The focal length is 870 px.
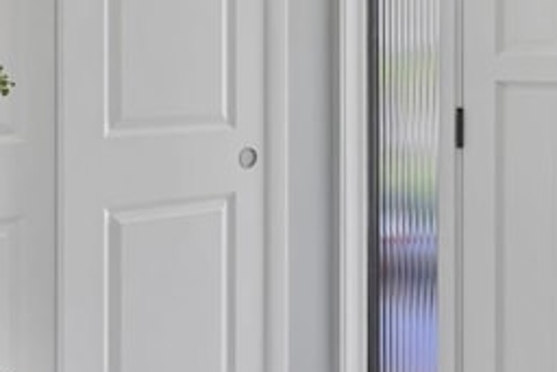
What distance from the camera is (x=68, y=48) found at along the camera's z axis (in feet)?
7.18

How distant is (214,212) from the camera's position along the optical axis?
8.32 feet

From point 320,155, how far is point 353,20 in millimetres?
432

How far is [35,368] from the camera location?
7.44 feet

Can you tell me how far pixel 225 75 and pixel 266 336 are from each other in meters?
0.79

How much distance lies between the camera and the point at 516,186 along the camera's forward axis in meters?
2.22

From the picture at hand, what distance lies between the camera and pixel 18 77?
7.07 feet

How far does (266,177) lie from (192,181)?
0.25 metres

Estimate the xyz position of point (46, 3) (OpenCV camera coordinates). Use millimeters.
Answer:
(-580, -459, 2174)

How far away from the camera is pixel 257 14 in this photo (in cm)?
253

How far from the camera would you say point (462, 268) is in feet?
7.80

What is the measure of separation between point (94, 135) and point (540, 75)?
114 centimetres

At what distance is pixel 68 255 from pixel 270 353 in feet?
2.41

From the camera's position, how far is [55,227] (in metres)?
2.26

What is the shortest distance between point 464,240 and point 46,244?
1.09m

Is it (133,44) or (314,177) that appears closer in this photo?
(133,44)

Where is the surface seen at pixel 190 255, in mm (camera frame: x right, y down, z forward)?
(-246, 192, 2500)

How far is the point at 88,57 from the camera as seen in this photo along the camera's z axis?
7.30ft

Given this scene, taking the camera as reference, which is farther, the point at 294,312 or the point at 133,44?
the point at 294,312

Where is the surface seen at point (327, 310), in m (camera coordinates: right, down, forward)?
(0.16, 0.39, 2.81)
